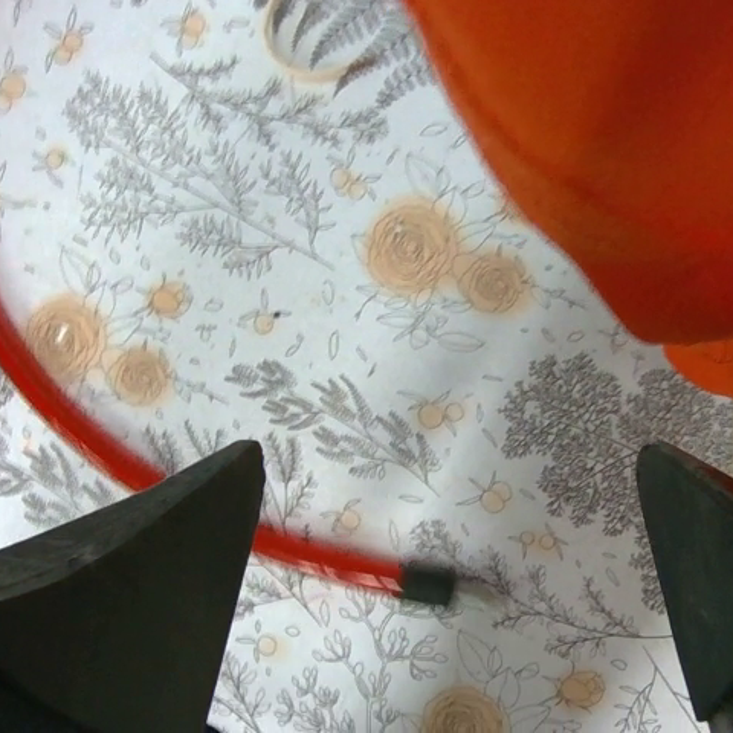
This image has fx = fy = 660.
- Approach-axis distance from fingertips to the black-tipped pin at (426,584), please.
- 3.7 centimeters ahead.
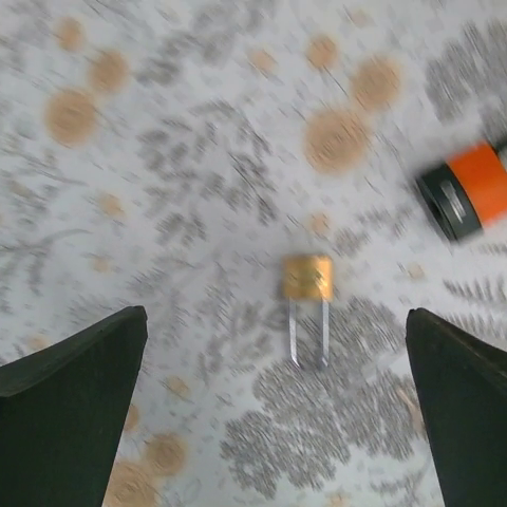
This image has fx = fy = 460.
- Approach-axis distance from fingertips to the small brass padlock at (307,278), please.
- 8.8 centimeters ahead.
